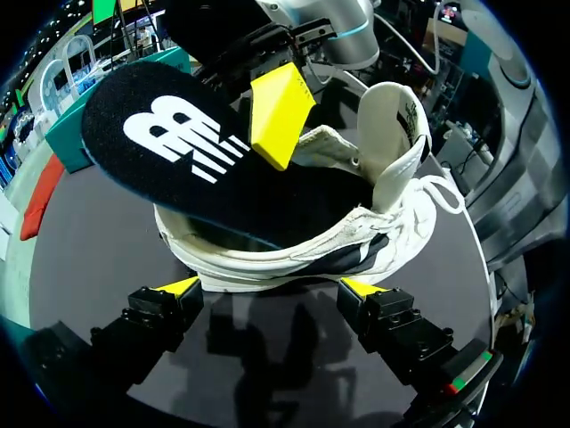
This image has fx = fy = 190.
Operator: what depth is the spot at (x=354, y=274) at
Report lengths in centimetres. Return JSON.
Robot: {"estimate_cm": 15.3}
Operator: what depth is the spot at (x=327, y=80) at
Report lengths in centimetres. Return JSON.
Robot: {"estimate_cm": 50.7}
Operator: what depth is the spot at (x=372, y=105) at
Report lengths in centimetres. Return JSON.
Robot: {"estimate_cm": 9.1}
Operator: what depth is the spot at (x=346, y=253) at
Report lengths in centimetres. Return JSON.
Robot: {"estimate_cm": 11.6}
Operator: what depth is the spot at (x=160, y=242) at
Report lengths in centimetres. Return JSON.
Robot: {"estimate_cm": 18.8}
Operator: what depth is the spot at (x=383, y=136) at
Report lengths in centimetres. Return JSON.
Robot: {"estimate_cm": 10.4}
